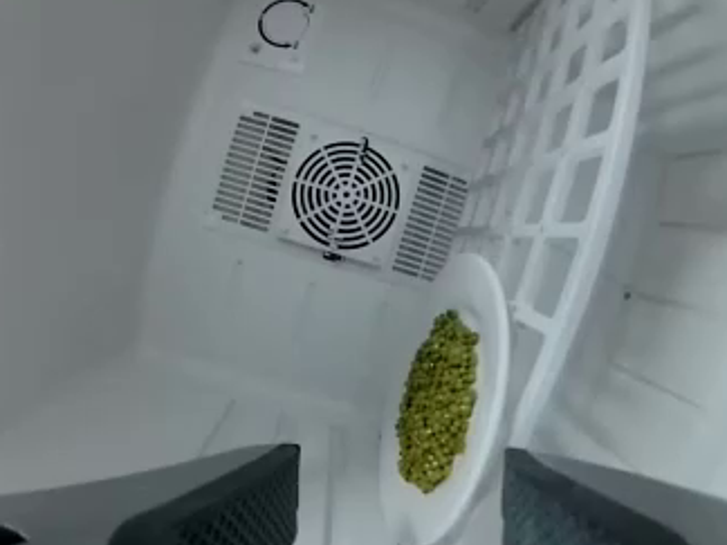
Compared to 50 millimetres, is the fan vent near (x=346, y=185) wider?
A. No
B. Yes
Answer:
B
